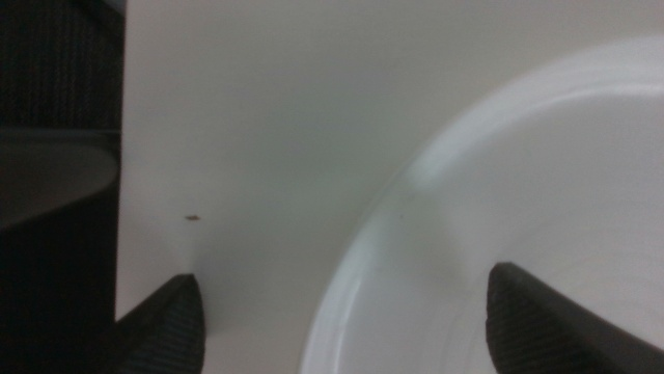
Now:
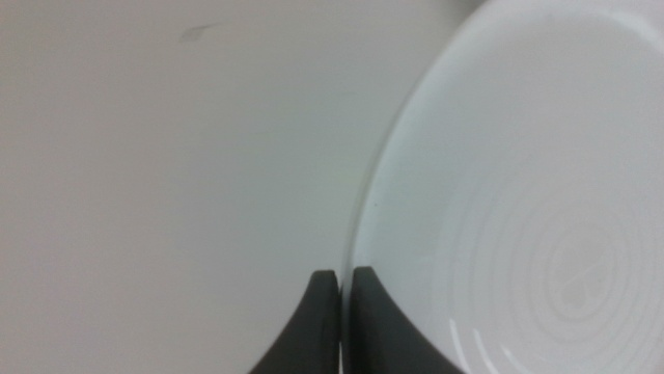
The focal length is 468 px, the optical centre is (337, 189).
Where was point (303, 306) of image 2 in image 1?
on the gripper
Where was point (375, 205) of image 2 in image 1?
moved
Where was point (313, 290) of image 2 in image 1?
on the gripper
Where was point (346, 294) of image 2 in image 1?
on the gripper
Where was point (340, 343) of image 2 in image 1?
on the gripper
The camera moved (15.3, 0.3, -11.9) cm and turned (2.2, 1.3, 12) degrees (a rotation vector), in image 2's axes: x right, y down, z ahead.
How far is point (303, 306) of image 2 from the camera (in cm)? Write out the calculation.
Match in image 1: it moves with the camera, so can't triangulate
Depth: about 9.6 cm
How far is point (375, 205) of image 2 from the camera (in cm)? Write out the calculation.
Match in image 1: it moved, so can't triangulate
Depth: about 12.5 cm
